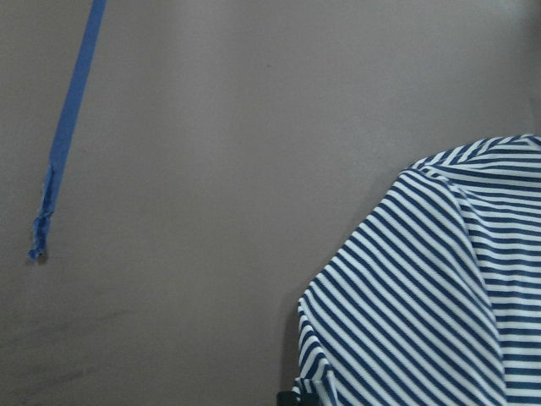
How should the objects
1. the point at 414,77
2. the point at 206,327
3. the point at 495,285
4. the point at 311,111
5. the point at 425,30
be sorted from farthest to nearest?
the point at 425,30, the point at 414,77, the point at 311,111, the point at 495,285, the point at 206,327

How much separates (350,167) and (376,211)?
0.113 ft

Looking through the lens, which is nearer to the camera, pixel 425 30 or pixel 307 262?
pixel 307 262

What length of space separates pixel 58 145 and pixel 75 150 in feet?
0.036

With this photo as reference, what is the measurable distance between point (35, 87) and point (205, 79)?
106mm

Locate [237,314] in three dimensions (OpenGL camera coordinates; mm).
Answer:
(-17, -54, -194)

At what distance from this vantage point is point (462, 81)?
283 mm

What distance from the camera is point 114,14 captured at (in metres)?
0.279

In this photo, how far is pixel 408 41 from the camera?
0.296 metres

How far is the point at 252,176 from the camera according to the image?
0.230 m

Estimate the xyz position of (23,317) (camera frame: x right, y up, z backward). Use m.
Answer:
(-0.116, -0.053, -0.184)

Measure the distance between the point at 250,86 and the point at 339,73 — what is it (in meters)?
0.064

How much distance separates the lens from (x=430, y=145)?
0.835ft

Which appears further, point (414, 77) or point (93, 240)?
point (414, 77)

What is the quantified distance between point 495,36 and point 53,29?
1.079ft

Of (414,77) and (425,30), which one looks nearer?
(414,77)

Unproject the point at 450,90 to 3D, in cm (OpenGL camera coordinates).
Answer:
(12.7, 8.1, -27.8)

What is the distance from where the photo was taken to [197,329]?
18.9 cm

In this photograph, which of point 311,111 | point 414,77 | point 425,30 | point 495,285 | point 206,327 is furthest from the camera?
point 425,30

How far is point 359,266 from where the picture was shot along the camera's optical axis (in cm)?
20.8

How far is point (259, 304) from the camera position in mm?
197

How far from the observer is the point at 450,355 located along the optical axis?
192mm

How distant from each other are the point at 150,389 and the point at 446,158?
212 mm
